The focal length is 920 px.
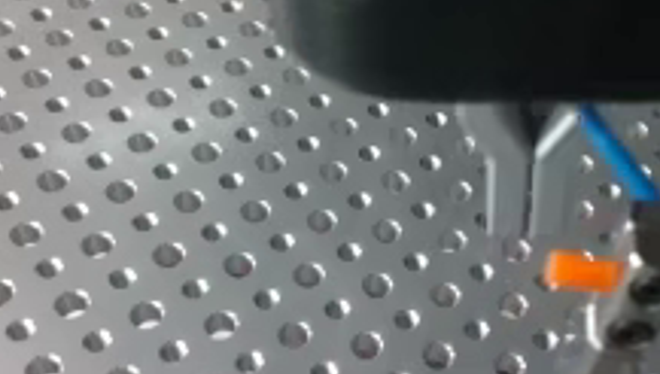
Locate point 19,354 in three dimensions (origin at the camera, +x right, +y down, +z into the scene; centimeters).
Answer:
(-7.9, 4.3, 25.4)

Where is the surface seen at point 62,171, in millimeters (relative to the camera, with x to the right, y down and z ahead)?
(-80, -5, 293)

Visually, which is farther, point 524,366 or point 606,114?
point 606,114

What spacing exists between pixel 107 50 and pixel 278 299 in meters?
0.117

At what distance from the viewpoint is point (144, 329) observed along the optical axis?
260mm

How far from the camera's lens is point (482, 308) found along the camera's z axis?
0.866ft

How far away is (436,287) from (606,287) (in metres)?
0.190

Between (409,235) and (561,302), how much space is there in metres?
0.050

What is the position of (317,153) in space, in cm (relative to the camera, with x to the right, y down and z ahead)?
(-0.4, -1.1, 30.0)

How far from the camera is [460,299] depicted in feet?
0.873

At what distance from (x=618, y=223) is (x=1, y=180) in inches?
7.38

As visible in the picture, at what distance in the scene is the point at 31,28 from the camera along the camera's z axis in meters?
0.331

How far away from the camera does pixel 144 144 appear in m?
0.303

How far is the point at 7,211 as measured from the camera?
28.3 cm

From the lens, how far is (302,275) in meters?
0.273

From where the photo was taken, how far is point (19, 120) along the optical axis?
1.008 feet

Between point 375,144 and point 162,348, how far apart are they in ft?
0.309

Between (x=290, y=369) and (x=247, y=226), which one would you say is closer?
(x=290, y=369)

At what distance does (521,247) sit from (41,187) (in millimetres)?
146

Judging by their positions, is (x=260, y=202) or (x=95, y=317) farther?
(x=260, y=202)

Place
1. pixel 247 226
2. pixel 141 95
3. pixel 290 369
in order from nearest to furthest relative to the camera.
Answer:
pixel 290 369, pixel 247 226, pixel 141 95

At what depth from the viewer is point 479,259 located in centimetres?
27.5

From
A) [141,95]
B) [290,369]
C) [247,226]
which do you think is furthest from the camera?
[141,95]
